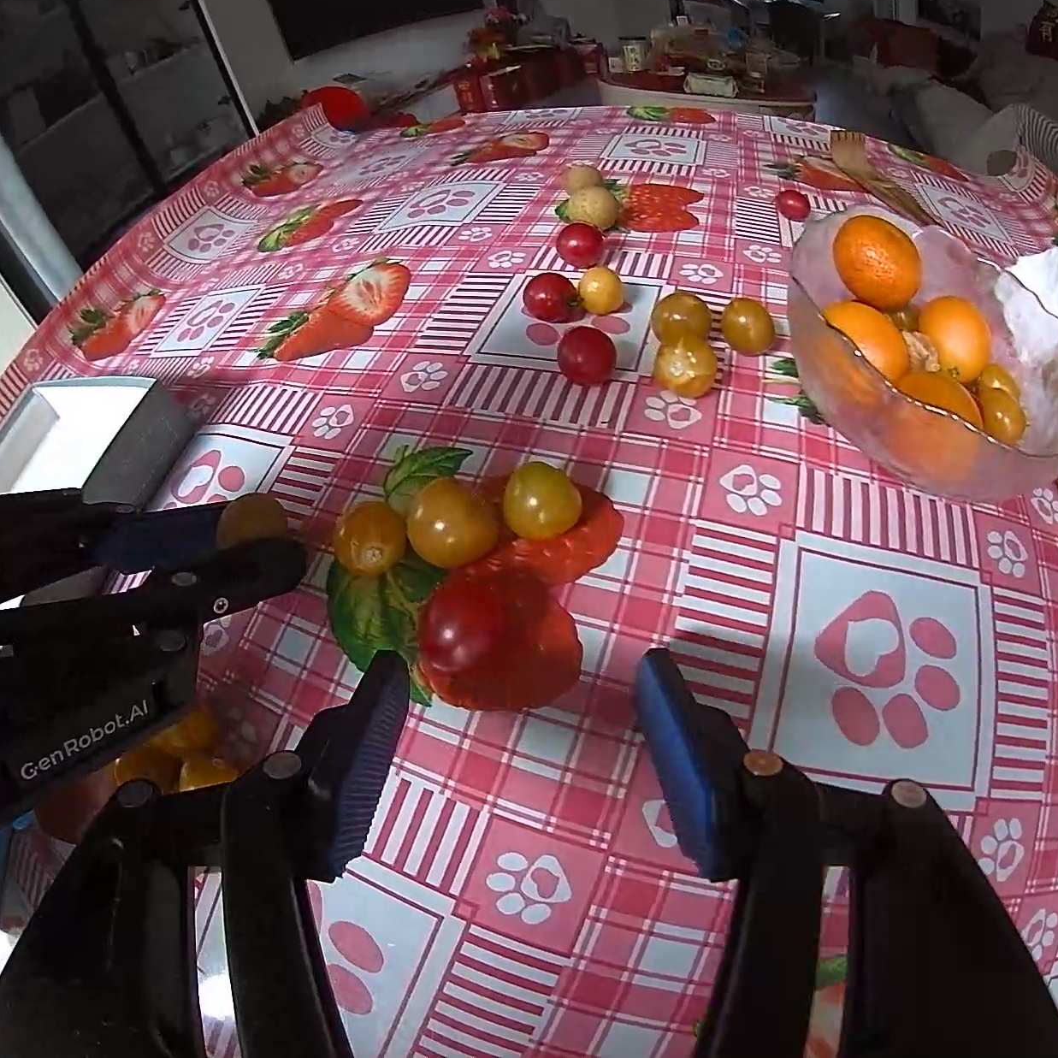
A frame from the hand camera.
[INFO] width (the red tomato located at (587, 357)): 0.020 meters.
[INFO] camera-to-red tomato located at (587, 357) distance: 0.170 meters.
